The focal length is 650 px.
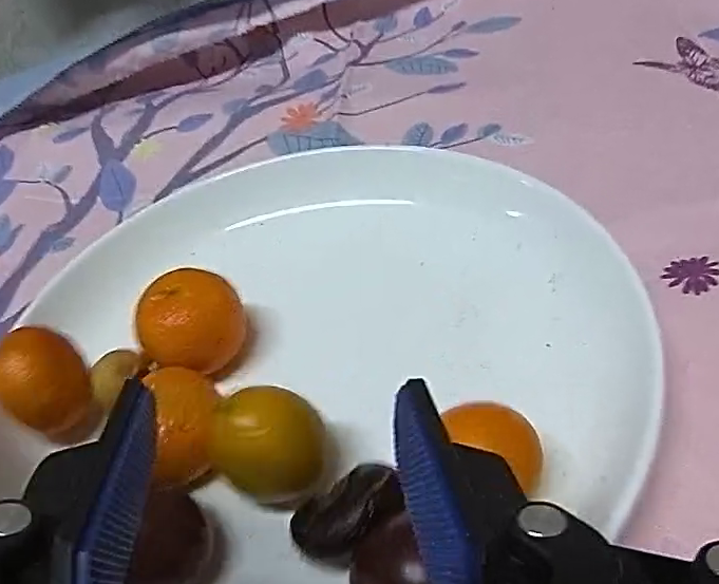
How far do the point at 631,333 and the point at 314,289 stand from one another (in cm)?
13.8

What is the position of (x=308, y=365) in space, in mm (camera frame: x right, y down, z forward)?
(-20, 29, 258)

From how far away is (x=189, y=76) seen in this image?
1.654ft

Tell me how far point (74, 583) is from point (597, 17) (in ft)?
1.594

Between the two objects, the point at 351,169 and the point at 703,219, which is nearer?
the point at 703,219

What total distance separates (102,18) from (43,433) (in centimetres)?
102.4

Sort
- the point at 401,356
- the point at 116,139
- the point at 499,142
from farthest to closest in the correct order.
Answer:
1. the point at 116,139
2. the point at 499,142
3. the point at 401,356

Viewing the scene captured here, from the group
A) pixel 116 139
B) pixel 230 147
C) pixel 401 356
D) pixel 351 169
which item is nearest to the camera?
pixel 401 356

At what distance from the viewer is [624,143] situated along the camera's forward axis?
323 millimetres

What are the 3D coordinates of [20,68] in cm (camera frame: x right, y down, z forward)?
(-65.8, -43.3, 109.3)

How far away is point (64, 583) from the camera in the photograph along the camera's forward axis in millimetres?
69

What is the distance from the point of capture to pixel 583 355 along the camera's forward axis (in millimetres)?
226

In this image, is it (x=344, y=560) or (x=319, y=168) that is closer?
(x=344, y=560)

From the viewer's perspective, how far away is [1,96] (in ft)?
1.551

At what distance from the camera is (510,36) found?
442mm

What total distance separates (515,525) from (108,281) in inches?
10.04

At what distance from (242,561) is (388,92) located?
0.306 meters

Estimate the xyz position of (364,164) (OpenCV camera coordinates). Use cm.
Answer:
(0.3, -6.1, 31.0)

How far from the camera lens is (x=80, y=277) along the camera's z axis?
28.6cm

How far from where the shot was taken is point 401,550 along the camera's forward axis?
0.152 metres

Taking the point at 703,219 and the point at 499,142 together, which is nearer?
the point at 703,219

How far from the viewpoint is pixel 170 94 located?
484 mm

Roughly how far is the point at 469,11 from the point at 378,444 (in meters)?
0.393
